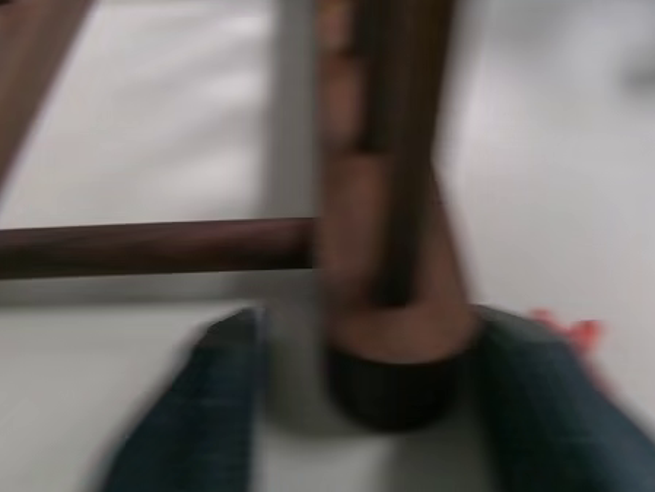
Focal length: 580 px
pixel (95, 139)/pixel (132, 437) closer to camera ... pixel (132, 437)
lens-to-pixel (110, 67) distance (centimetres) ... 17.3
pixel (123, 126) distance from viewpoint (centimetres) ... 15.0
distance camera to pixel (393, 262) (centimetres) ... 8.6
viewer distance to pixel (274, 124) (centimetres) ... 15.1
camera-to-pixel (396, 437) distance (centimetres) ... 9.1
